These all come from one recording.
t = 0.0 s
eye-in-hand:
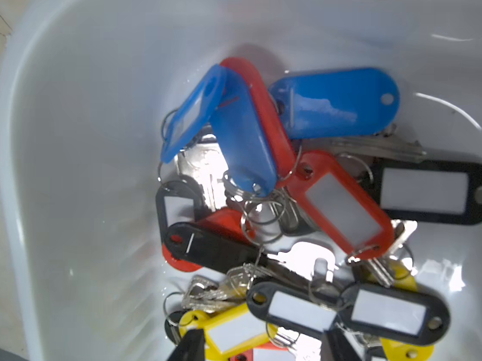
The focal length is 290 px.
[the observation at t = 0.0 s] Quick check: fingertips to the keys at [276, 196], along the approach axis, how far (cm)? Approximately 4.0 centimeters.
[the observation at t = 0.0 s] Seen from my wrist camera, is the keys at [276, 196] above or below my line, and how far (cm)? Estimate: 3.1 centimeters up.
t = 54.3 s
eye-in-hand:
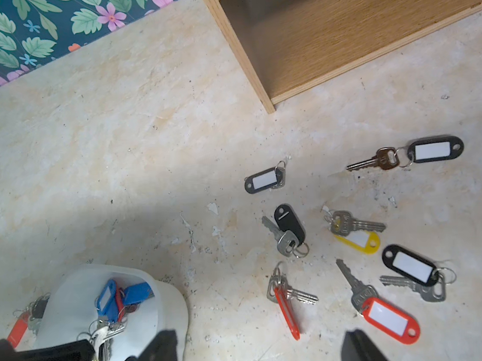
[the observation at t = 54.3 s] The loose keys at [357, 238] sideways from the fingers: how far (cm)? Roughly 10.5 centimeters to the right for the loose keys at [357, 238].
